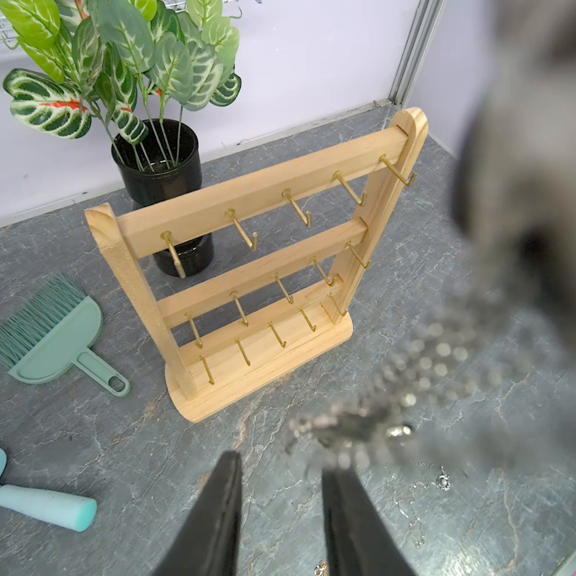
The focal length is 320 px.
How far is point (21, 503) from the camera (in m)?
0.31
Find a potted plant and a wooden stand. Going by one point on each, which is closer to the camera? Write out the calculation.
Potted plant: pixel (114, 51), depth ≈ 29.2 cm
Wooden stand: pixel (222, 366), depth ≈ 38.8 cm
Comparison: 29.2 < 38.8
Answer: potted plant
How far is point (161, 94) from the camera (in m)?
0.34
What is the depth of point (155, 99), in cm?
37.0
